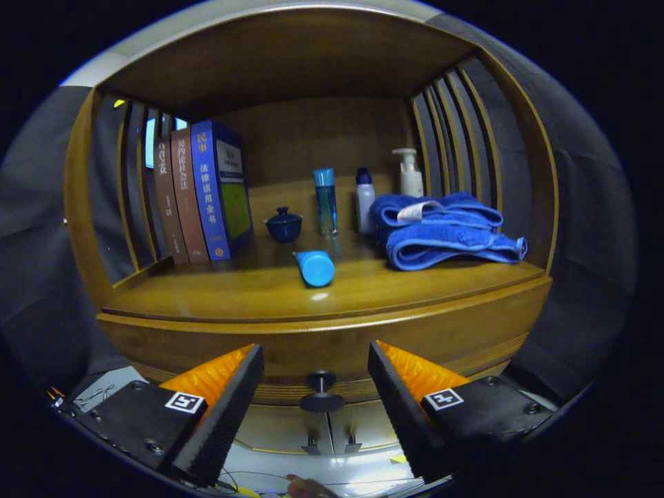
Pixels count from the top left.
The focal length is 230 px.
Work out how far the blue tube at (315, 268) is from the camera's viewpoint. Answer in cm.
20.7
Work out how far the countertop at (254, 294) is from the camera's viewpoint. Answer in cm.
20.8
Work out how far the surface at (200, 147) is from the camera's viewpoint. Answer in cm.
28.3
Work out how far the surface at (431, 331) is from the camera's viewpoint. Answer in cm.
15.8
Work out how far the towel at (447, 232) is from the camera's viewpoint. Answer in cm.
21.7
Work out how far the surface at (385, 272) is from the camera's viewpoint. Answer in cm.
23.7
